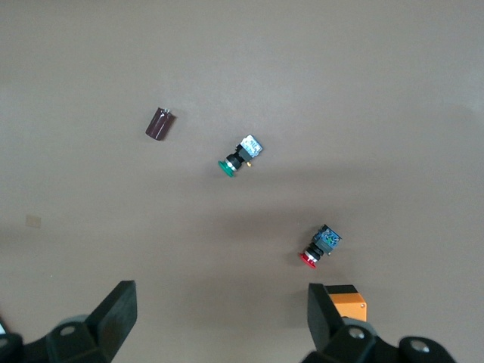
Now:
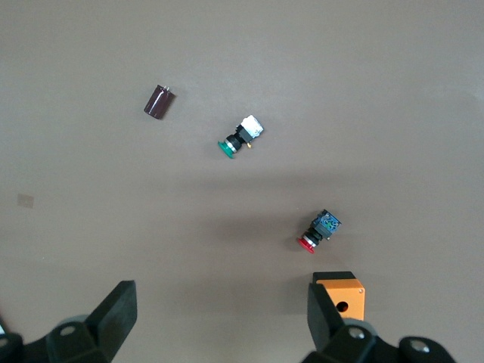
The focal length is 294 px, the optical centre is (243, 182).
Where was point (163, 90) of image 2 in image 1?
[164, 112]
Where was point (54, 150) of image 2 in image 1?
[59, 172]
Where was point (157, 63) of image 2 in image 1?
[157, 85]
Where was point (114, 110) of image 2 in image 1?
[117, 132]
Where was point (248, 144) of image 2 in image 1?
[248, 163]
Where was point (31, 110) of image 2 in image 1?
[37, 134]
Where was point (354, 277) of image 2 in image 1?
[356, 290]
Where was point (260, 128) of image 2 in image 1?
[259, 148]
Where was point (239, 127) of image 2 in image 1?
[238, 147]
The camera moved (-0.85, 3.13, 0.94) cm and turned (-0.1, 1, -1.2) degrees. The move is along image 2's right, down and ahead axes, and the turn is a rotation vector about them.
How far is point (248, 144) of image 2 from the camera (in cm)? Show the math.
Match in image 1: (248, 163)
Lens distortion: small
With the camera's turn undone = (248, 163) rotated by (0.1, -1, 1.2) degrees = (243, 163)
Disparity in y = 163 - 144 = 19 px
Pixels from centre = 163 - 182 = -19 px
Depth = (focal length * move down - pixels from centre * move ahead) / disparity = (294 * 3.13 - (-19) * 0.94) / 19 = (920.22 - (-17.86)) / 19 = 938.08 / 19 = 49.4 cm
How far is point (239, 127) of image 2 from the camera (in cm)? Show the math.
Match in image 1: (238, 147)
Lens distortion: small
With the camera's turn undone = (238, 147) rotated by (0.1, -1, 1.2) degrees = (234, 146)
Disparity in y = 146 - 127 = 19 px
Pixels from centre = 146 - 182 = -36 px
Depth = (focal length * move down - pixels from centre * move ahead) / disparity = (294 * 3.13 - (-36) * 0.94) / 19 = (920.22 - (-33.84)) / 19 = 954.06 / 19 = 50.2 cm
